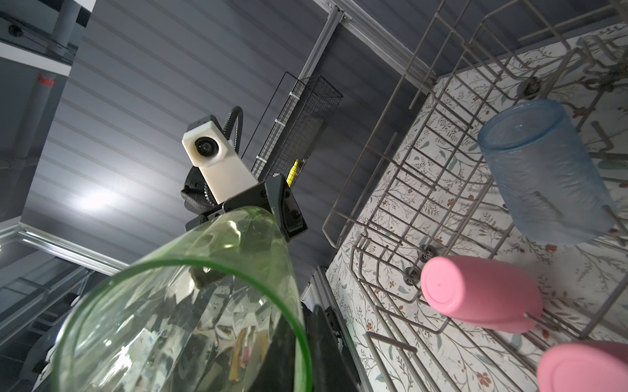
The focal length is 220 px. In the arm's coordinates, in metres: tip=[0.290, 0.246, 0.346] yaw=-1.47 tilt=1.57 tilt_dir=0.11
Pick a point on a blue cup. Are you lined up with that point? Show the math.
Blue cup: at (546, 174)
Where the gripper would land if lowered vertically: below the image
Gap right in the image ~ 0.131 m
Gap up in the image ~ 0.136 m
Image right, in the arm's axes = (cos(yaw), sin(yaw)) = (cos(-1.47), sin(-1.47)) = (0.101, -0.995)
Image up, in the arm's axes = (-sin(yaw), cos(yaw)) = (0.995, 0.101)
Move = gap right * image right + gap up * image up = 0.131 * (0.101, -0.995) + 0.136 * (0.995, 0.101) = (0.149, -0.117) m
Target = tip + move = (0.290, 0.246) + (0.149, -0.117) = (0.439, 0.129) m
Length of the move = sqrt(0.149**2 + (-0.117)**2) = 0.189 m
Lined up (within 0.02 m)? 0.189 >= 0.02, so no
